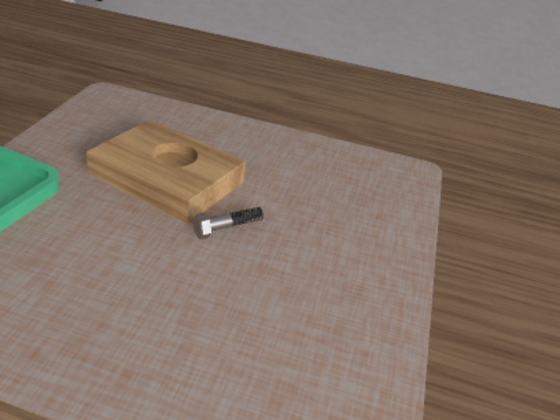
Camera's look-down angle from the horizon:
35 degrees
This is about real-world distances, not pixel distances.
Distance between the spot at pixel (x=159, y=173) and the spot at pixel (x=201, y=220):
6 centimetres
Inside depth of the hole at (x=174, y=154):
1 centimetre
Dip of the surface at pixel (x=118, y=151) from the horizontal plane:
0 degrees
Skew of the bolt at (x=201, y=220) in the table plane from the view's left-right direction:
29 degrees
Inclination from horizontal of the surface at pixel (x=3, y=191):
0 degrees
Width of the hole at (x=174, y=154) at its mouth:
4 centimetres
